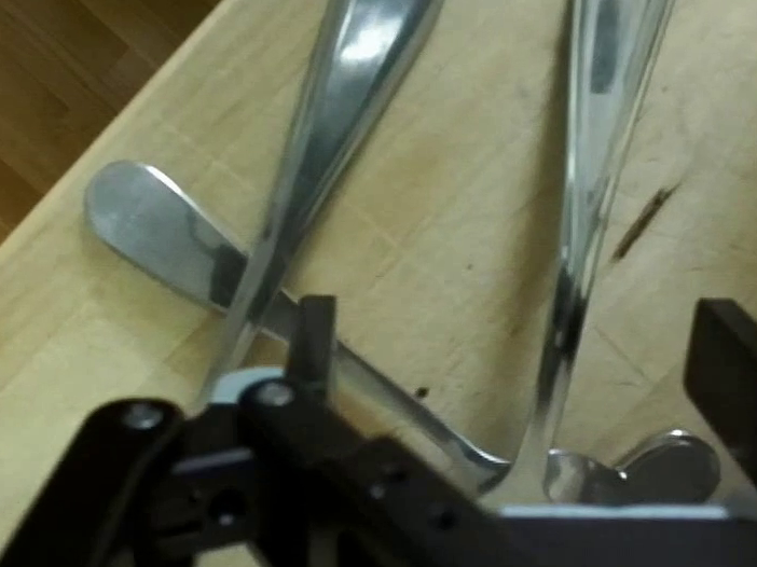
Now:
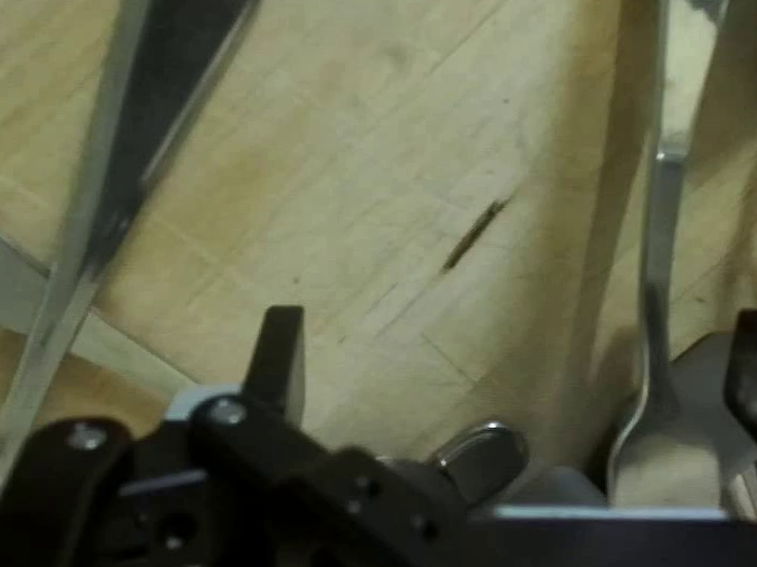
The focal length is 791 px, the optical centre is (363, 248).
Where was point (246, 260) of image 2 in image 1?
[423, 244]
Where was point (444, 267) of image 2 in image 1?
[614, 257]
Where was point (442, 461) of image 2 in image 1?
[621, 472]
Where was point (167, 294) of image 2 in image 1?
[352, 276]
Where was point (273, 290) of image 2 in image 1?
[449, 275]
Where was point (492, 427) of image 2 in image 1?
[677, 435]
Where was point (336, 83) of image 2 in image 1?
[503, 76]
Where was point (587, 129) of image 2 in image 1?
[750, 116]
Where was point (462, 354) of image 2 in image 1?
[637, 350]
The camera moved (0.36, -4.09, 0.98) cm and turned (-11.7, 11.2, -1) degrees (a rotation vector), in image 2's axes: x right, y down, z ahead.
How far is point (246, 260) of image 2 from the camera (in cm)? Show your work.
Match in image 1: (423, 244)
Lens distortion: small
Corrected for the turn = (423, 244) rotated by (11.7, -11.2, 1) degrees = (268, 79)
Parallax in y = 79 - 260 = -181 px
Pixels from centre = 79 - 248 = -169 px
Depth = (focal length * move down - pixels from centre * move ahead) / parallax = (791 * (-4.09) - (-169) * 0.98) / (-181) = (-3235.19 - (-165.62)) / (-181) = -3069.57 / (-181) = 17.0 cm
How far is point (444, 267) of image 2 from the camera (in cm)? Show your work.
Match in image 1: (614, 257)
Lens distortion: small
Corrected for the turn = (614, 257) rotated by (11.7, -11.2, 1) degrees = (455, 99)
Parallax in y = 99 - 267 = -168 px
Pixels from centre = 99 - 248 = -149 px
Depth = (focal length * move down - pixels from centre * move ahead) / parallax = (791 * (-4.09) - (-149) * 0.98) / (-168) = (-3235.19 - (-146.02)) / (-168) = -3089.17 / (-168) = 18.4 cm
